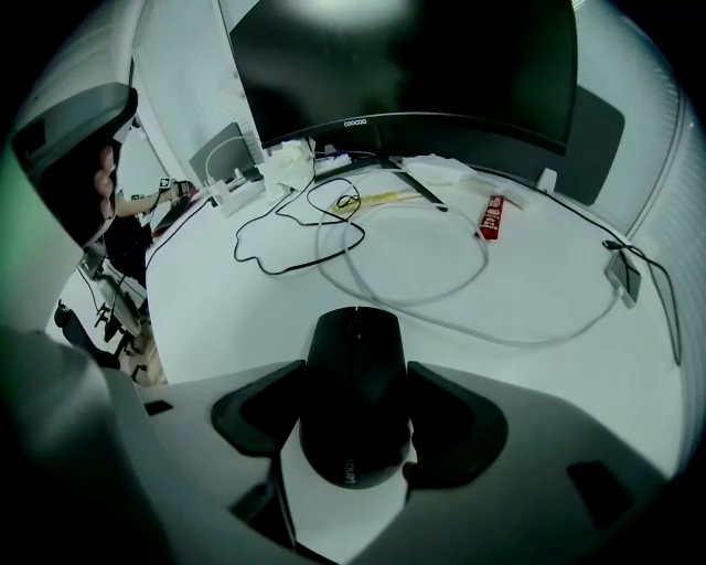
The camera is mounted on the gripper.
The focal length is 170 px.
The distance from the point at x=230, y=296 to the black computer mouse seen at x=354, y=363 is 175 mm.
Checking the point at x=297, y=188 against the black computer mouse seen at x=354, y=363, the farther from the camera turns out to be the point at x=297, y=188.
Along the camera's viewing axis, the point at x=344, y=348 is 99 mm out.
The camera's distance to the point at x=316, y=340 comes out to 110 mm.
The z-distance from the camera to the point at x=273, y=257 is 203 mm.
